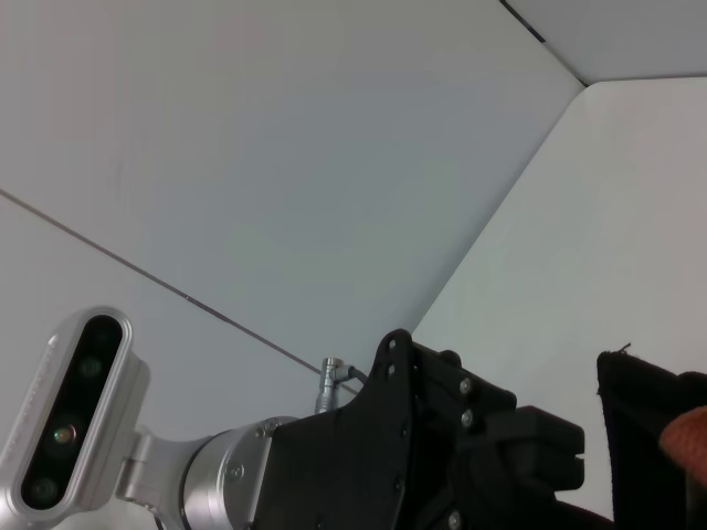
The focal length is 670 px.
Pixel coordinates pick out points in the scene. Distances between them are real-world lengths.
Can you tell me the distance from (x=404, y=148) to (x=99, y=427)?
1.610 ft

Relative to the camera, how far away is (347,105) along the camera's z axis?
627 millimetres

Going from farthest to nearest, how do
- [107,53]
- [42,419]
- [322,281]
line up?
1. [322,281]
2. [107,53]
3. [42,419]

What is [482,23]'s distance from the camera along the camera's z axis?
0.657m

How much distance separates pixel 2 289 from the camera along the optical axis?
0.561 meters

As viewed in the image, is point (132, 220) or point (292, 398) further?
point (292, 398)

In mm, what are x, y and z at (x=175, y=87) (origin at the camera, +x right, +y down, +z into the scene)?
(-157, -152, 570)

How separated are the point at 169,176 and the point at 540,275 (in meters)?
0.337

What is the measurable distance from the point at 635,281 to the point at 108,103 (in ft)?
1.444

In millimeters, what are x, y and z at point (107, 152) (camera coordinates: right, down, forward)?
(-211, -95, 563)

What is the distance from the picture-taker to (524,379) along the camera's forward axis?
53.8cm

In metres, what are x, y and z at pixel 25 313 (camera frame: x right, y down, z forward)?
(-0.283, 0.039, 0.571)

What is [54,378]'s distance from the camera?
210 millimetres

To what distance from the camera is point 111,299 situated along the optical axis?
0.591m

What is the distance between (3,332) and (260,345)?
0.220 metres

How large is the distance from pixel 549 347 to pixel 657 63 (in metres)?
0.291

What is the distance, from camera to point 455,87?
66.3 cm

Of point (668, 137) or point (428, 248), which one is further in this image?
point (428, 248)

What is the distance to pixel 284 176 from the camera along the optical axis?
621 mm

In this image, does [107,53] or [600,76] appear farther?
[600,76]

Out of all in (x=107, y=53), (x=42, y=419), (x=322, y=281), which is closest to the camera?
(x=42, y=419)

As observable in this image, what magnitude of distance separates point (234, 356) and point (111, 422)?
42.8cm

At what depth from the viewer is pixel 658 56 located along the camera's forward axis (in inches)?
23.96
